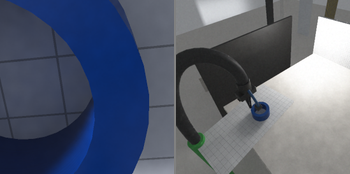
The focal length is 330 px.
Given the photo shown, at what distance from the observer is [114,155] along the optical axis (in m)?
0.11

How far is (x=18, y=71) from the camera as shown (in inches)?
5.90

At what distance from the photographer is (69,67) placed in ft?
0.48

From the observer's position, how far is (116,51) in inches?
3.72

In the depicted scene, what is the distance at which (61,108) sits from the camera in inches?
6.13

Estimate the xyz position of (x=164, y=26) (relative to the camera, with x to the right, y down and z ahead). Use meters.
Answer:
(0.033, -0.026, 0.139)

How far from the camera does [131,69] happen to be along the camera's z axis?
96 mm

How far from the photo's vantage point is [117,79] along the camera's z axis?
98 mm

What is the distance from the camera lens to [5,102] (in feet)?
0.51

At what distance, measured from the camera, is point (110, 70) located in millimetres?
97
